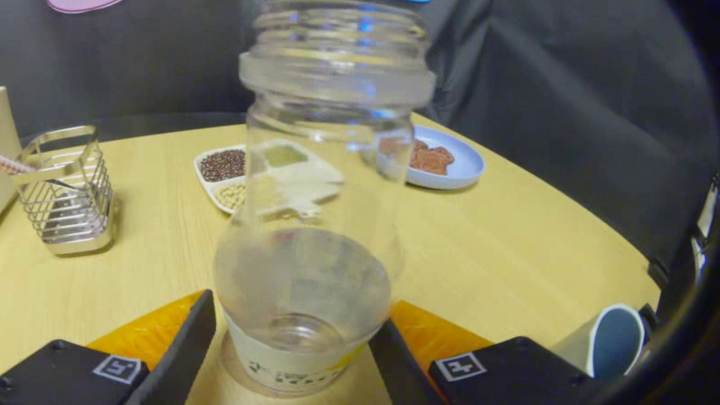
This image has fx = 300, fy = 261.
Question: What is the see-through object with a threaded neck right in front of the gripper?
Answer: A clear, lidless jar or bottle

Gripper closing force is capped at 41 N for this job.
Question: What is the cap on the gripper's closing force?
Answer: 41 N

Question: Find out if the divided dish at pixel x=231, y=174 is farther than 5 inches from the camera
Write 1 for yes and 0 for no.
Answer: 1

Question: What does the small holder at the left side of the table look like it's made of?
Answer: Shiny metal wire

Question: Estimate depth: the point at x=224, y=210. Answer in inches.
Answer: 9.1

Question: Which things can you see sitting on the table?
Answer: Clear jar, divided dish, plate of food, wire basket, cup

